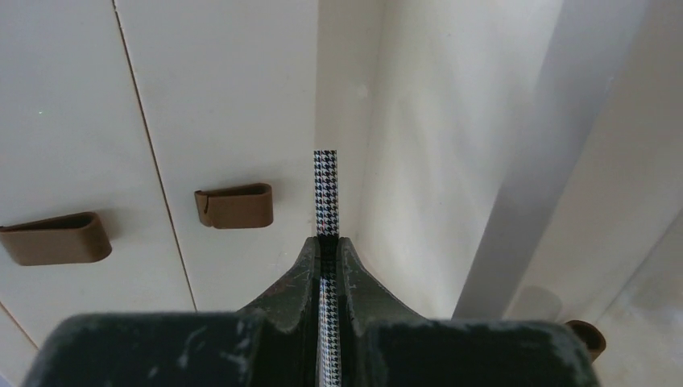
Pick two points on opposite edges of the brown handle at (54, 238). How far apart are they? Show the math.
Actual span ≈ 2.0 cm
Endpoints: (51, 219), (59, 264)
Span in pixels = √((59 - 51)² + (264 - 219)²) = 46 px
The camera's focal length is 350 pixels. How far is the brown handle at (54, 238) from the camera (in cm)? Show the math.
Distance from the camera = focal length · actual span / span in pixels = 350 · 2.0 / 46 = 15.2 cm
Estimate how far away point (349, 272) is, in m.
0.102
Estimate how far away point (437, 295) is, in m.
0.234
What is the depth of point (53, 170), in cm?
13.5
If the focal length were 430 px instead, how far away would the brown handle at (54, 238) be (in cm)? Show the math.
Distance from the camera = focal length · actual span / span in pixels = 430 · 2.0 / 46 = 18.7 cm
